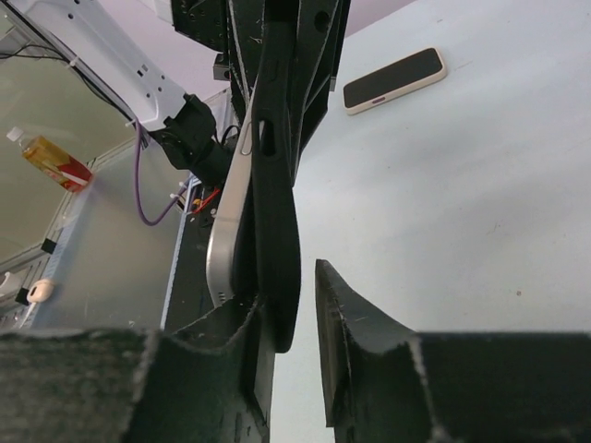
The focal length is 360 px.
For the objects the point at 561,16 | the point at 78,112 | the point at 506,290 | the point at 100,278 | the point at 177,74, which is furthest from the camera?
the point at 78,112

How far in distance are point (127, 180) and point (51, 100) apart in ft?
0.920

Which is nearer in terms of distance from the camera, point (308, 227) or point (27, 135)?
point (308, 227)

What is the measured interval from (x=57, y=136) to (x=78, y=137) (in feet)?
0.156

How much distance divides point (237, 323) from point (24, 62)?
37.82 inches

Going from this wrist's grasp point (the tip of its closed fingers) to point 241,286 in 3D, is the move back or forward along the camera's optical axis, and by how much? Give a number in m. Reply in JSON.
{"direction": "back", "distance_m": 0.035}

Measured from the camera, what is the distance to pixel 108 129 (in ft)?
2.983

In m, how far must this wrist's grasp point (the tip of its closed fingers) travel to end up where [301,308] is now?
0.262

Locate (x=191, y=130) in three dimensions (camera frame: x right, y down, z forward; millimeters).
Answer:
(-155, -134, 518)

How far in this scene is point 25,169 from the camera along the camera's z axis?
88.7 cm

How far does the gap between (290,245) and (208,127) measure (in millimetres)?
474

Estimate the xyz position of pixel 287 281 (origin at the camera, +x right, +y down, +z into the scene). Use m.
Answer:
(-0.004, 0.018, 0.112)

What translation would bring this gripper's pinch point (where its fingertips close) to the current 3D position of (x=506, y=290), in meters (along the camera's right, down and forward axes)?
(0.180, 0.041, 0.161)

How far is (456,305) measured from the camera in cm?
32.3

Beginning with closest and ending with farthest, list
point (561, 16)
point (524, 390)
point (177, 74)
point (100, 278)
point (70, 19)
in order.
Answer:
1. point (524, 390)
2. point (70, 19)
3. point (561, 16)
4. point (100, 278)
5. point (177, 74)

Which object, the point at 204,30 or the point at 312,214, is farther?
the point at 312,214

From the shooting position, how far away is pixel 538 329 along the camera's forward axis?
28.3 centimetres

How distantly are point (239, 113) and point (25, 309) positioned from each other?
0.688m

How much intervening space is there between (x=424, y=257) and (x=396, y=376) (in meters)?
0.348

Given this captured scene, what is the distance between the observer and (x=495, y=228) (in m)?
0.345

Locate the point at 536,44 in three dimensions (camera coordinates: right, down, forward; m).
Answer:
(0.301, -0.228, 0.454)

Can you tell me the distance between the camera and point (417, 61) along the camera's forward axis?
1.746 feet

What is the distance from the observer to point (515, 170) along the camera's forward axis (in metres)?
0.370

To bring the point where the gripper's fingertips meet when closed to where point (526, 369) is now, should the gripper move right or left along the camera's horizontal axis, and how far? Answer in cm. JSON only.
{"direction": "right", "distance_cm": 2.2}

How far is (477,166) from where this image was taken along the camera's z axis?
39.4 centimetres

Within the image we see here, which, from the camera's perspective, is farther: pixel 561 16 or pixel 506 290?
pixel 561 16

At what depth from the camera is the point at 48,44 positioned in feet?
2.264
